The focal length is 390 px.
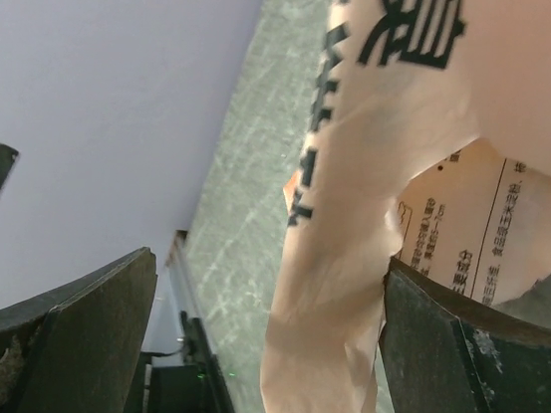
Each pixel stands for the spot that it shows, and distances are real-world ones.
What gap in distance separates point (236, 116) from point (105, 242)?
12.46 inches

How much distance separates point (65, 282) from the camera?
26.21 inches

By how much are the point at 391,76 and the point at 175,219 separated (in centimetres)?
61.8

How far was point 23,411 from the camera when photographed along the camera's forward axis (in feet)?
0.234

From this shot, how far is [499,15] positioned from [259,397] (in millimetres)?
370

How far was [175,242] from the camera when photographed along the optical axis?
69.6cm

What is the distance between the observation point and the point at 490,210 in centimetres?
13.7

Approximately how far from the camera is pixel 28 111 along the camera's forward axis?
525 mm

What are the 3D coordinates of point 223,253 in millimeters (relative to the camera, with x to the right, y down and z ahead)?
(-68, 61, 514)

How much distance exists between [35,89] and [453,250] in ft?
1.854

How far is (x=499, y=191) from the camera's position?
0.136 metres

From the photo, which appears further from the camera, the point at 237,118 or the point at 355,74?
the point at 237,118

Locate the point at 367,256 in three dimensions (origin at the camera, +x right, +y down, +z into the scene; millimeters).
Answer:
(28, 15, 121)

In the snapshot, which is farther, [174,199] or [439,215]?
[174,199]

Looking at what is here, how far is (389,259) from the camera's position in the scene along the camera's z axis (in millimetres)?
121

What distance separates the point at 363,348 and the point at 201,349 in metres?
0.410

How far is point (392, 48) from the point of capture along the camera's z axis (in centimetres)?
9.9

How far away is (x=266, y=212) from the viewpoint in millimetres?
424

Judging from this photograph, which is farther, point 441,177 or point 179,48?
point 179,48

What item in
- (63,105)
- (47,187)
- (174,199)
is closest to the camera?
(63,105)

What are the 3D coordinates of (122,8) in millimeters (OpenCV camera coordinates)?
(-201, -259, 509)

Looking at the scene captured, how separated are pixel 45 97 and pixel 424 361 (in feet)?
1.918

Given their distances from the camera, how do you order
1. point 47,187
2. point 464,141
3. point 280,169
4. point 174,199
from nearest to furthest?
point 464,141 → point 280,169 → point 47,187 → point 174,199
